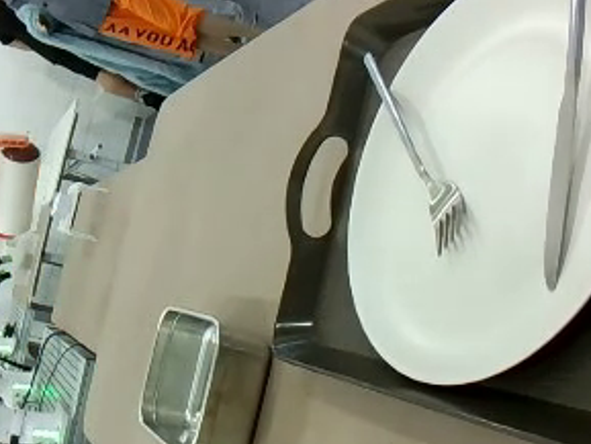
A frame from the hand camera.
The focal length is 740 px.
Measured from the camera, the closer of the point at [461, 330] and the point at [385, 406] is the point at [461, 330].
Measured from the camera, the closer of the point at [551, 164] and the point at [266, 148] is the point at [551, 164].
Measured from the camera, the closer of the point at [13, 432] and the point at [74, 5] is the point at [13, 432].
The distance from the camera to the point at [168, 21] comes out to 322.4 cm.
